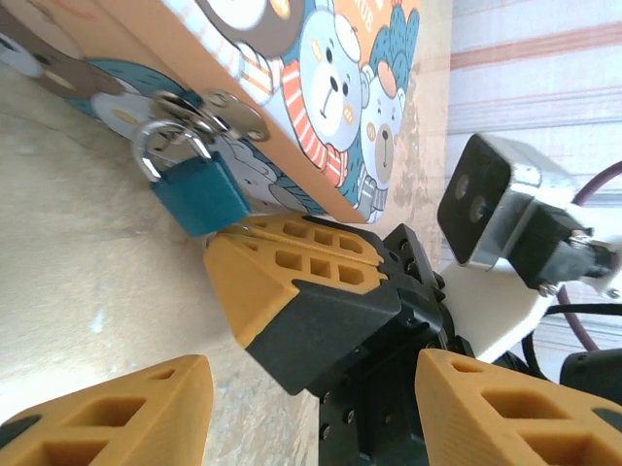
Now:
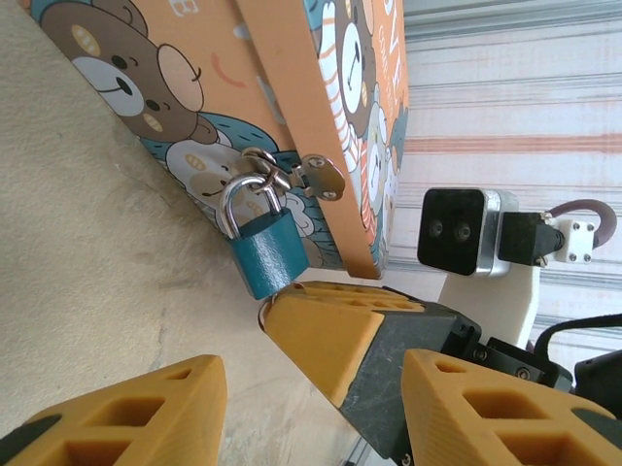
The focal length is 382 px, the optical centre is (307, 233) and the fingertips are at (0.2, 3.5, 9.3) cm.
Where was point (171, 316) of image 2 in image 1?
[112, 269]
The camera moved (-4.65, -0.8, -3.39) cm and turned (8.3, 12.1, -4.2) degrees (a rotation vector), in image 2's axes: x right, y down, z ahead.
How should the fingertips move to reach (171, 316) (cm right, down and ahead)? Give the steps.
Match in image 1: (112, 269)
Lens distortion: small
Without the rotation = (112, 269) rotated by (-8.3, -12.1, 4.2) degrees = (-16, 316)
Disparity in x = -16 - 171 = -187 px
Pixels from centre = -16 - 307 = -323 px
Depth = (focal length × move right - pixels from centre × move ahead) / disparity = (382 × (-4.65) - (-323) × (-3.39)) / (-187) = (-1776.3 - 1094.97) / (-187) = -2871.27 / (-187) = 15.4 cm
Right of the camera = (x - centre x) × depth / focal length = (171 - 307) × 15.4 / 382 = -5.5 cm
Down from the camera = (y - centre y) × depth / focal length = (316 - 233) × 15.4 / 382 = 3.3 cm
Offset = (right, down, depth) - fingertips = (-5.5, 3.3, 15.4) - (0.2, 3.5, 9.3) = (-5.7, -0.2, 6.1) cm
Is that point where the fingertips would close? no
